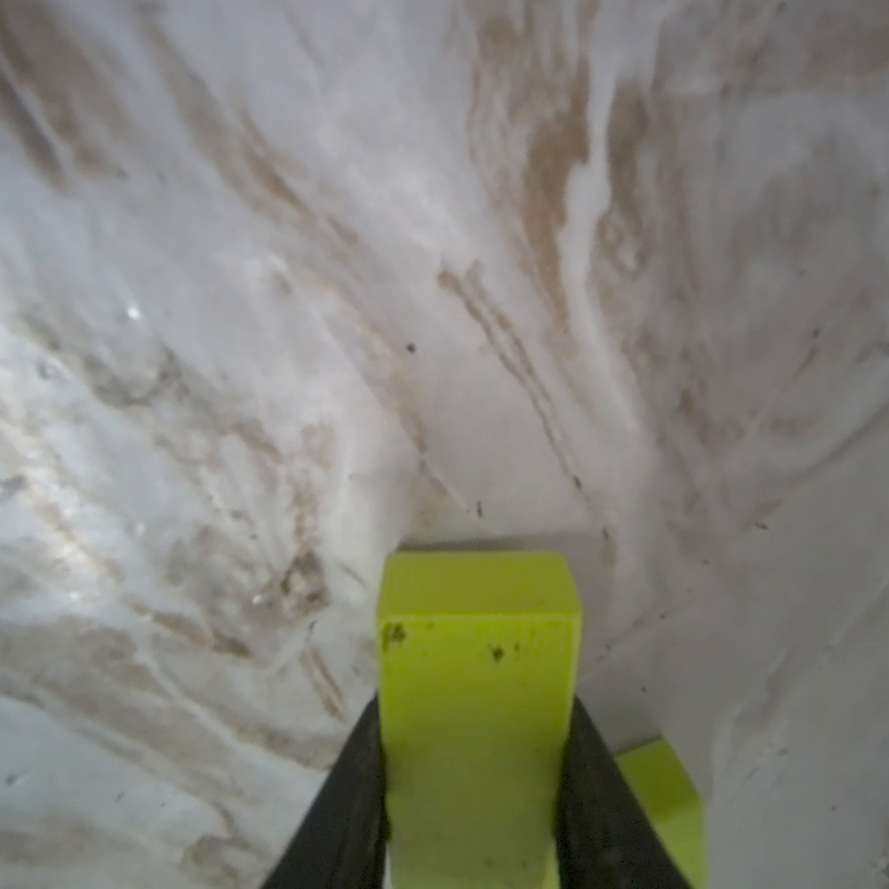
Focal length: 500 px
| offset from gripper axis to the lime brick seen at <480, 678> | right 0.000 meters and up 0.026 meters |
| depth at the lime brick seen at <480, 678> | 0.073 meters |
